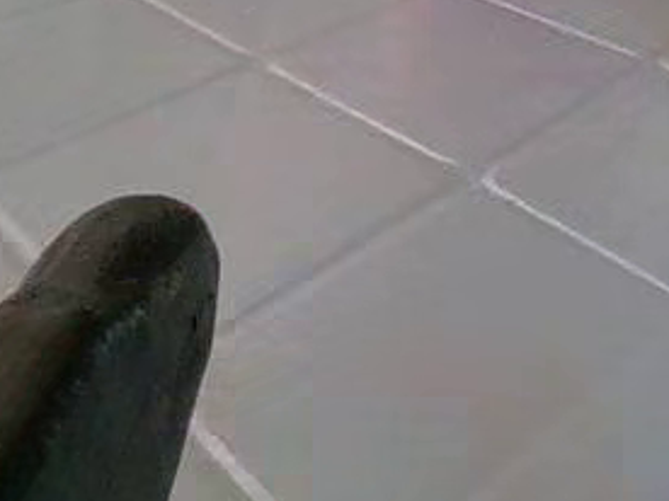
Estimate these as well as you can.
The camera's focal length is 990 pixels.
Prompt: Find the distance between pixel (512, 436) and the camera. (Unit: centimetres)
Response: 19.4

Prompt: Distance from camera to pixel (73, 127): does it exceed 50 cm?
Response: nope

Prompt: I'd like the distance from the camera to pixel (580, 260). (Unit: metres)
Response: 0.241

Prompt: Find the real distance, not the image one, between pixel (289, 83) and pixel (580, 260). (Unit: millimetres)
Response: 134

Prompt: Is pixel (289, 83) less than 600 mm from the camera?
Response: yep

